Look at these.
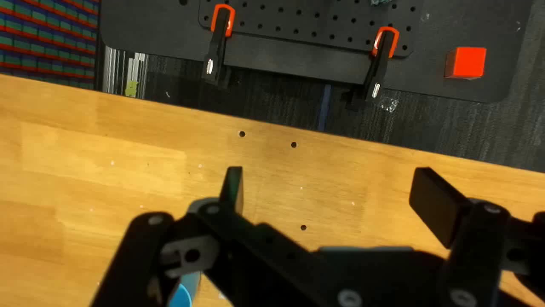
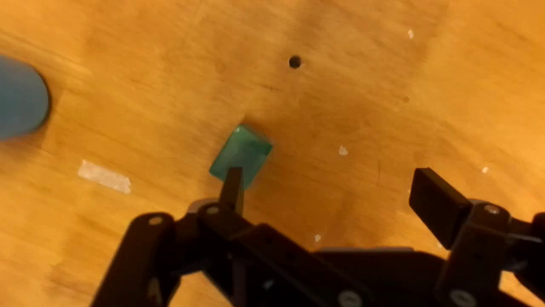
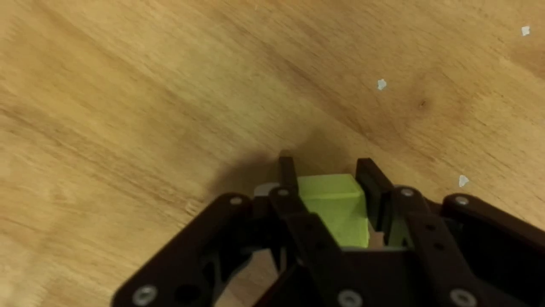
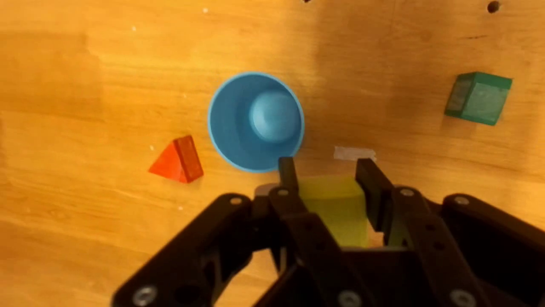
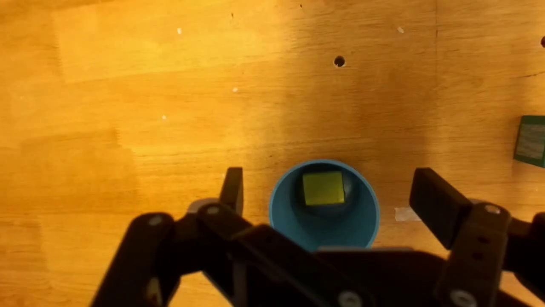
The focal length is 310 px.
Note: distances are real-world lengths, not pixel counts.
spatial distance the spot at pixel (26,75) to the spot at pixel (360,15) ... 379 millimetres
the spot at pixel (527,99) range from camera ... 253 millimetres
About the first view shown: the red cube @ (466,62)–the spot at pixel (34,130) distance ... 657 millimetres
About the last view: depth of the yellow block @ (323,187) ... 265 millimetres
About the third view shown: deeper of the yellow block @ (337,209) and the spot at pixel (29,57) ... The spot at pixel (29,57)
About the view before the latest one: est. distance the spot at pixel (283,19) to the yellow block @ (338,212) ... 228 millimetres
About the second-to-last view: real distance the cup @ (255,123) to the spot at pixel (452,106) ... 182 millimetres
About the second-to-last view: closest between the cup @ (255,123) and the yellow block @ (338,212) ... The yellow block
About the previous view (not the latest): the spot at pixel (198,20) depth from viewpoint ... 325 millimetres
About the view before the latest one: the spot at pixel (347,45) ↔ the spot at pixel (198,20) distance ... 155 millimetres
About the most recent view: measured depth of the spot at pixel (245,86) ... 307 millimetres
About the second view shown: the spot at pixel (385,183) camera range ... 243 millimetres
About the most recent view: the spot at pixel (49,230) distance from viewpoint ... 388 millimetres
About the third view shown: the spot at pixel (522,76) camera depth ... 175 millimetres
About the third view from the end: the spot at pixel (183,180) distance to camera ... 184 millimetres
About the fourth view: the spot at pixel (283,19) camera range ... 306 millimetres
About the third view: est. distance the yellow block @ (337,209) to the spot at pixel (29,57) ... 187 millimetres
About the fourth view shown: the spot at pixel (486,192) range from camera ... 293 millimetres
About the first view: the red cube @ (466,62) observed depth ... 430 millimetres
